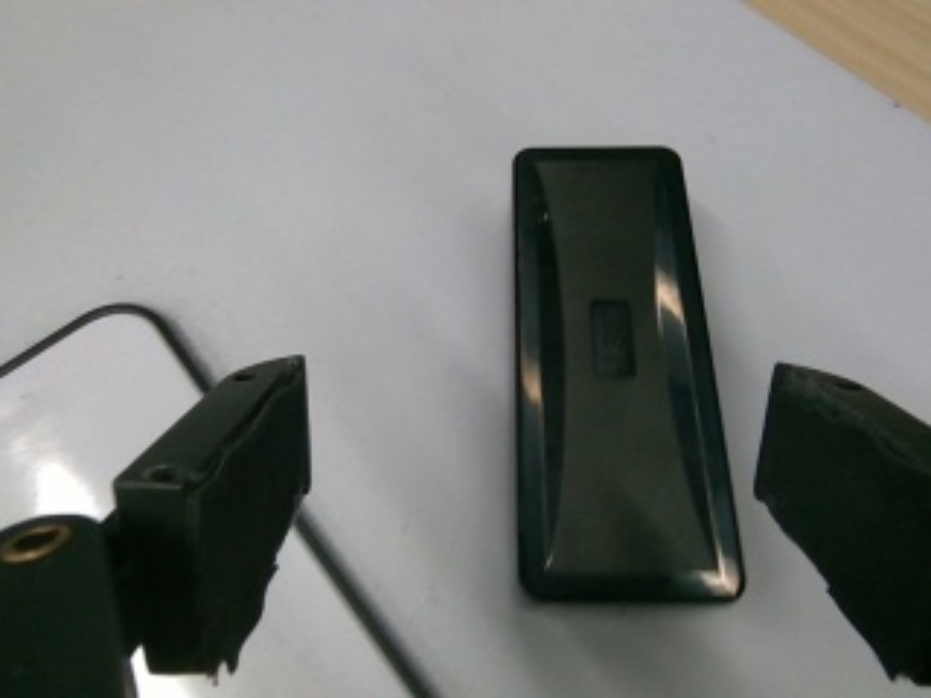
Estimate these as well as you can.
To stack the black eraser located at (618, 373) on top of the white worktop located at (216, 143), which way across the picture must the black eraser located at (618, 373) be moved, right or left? left
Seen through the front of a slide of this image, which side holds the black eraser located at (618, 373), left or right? right
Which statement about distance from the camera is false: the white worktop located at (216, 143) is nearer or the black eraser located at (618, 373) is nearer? the white worktop is nearer
